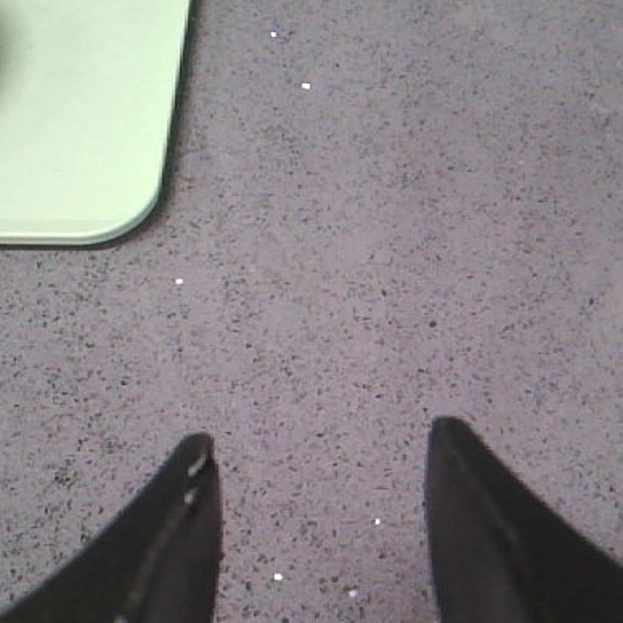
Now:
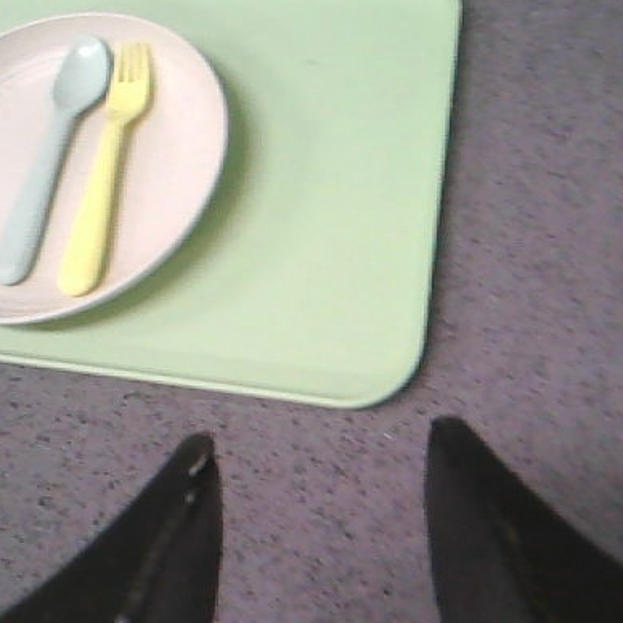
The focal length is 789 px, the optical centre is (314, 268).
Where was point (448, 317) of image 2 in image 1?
[187, 172]
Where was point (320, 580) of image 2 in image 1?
[58, 384]
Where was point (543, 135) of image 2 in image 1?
[270, 37]
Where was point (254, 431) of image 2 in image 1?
out of view
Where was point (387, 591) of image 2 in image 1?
[123, 385]
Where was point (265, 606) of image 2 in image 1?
[2, 412]
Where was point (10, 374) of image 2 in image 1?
out of view
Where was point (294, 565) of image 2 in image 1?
[33, 376]
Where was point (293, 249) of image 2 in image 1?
[41, 128]
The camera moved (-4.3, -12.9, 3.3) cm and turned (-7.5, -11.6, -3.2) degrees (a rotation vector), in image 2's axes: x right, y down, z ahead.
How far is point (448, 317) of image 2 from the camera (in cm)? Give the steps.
Same point in image 1: (187, 172)
Lens distortion: small
With the camera's turn undone = (187, 172) rotated by (7.5, 11.6, 3.2) degrees = (355, 64)
Disparity in y = 64 - 317 = -253 px
Pixels from centre = 64 - 268 = -204 px
Depth = (focal length · move down - pixels from centre · move ahead) / disparity = (789 · (-12.9) - (-204) · 3.3) / (-253) = (-10178.1 - (-673.2)) / (-253) = -9504.9 / (-253) = 37.6 cm
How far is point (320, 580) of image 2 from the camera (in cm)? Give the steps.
Same point in image 1: (58, 384)
Lens distortion: small
With the camera's turn undone = (58, 384) rotated by (7.5, 11.6, 3.2) degrees = (225, 268)
Disparity in y = 268 - 580 = -312 px
Pixels from centre = 268 - 268 = 0 px
Depth = (focal length · move down - pixels from centre · move ahead) / disparity = (789 · (-12.9) - 0 · 3.3) / (-312) = (-10178.1 - 0) / (-312) = -10178.1 / (-312) = 32.6 cm
